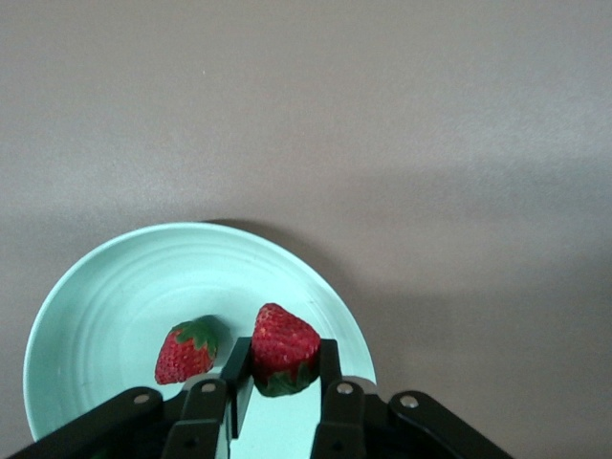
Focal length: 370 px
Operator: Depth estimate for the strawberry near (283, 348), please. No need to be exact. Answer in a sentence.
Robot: The strawberry near (283, 348) sits 140 mm from the camera.
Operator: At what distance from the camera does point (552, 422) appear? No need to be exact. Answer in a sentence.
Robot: From the lens, point (552, 422) is about 219 mm away.
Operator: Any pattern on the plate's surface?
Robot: Yes, it has faint concentric rings.
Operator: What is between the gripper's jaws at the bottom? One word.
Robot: Strawberry
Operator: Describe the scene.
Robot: A black gripper holds a red strawberry above a pale turquoise plate. Another strawberry with a green leafy top is on the plate to the left. The surface around them is plain and greyish.
